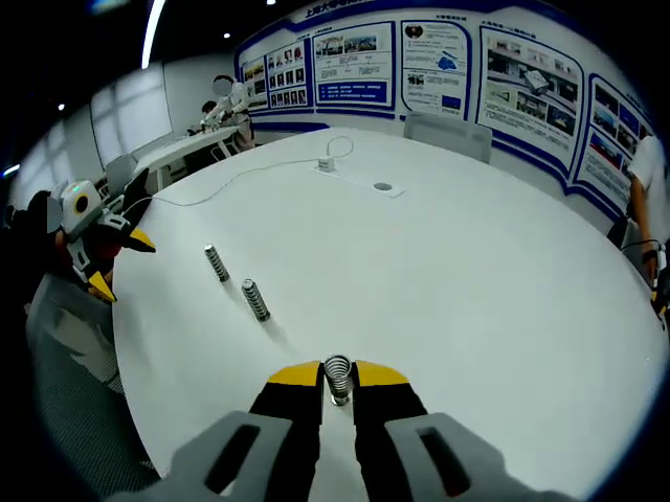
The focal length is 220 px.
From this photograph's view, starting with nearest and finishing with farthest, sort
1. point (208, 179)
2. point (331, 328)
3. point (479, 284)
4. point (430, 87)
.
point (331, 328), point (479, 284), point (208, 179), point (430, 87)

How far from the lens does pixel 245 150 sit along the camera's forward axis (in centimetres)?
226.4

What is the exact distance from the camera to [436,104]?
1523mm

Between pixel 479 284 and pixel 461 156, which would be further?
pixel 461 156

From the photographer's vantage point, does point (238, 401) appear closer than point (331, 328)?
Yes

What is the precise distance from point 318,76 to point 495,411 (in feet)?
10.477

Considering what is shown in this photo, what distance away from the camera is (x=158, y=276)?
0.283 meters

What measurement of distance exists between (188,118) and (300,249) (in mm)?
4785

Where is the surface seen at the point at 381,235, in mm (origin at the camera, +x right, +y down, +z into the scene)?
(66, -35, 339)

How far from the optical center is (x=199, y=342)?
0.205m

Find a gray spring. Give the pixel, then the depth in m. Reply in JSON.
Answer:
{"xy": [338, 368], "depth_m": 0.116}

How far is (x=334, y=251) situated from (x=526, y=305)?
295 mm

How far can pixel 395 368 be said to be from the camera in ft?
0.618

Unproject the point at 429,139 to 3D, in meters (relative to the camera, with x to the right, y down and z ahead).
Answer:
(0.424, -0.556, 0.863)

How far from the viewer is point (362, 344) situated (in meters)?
0.209

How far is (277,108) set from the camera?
2.940m

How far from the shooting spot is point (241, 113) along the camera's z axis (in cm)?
195.5

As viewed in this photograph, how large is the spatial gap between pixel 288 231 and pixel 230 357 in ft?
0.719
